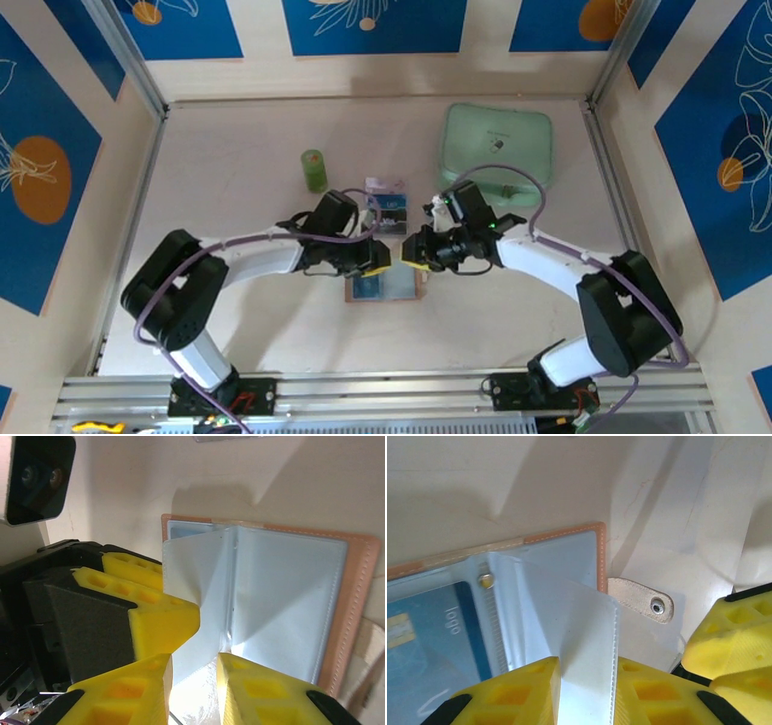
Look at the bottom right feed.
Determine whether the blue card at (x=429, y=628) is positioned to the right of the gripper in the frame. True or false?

False

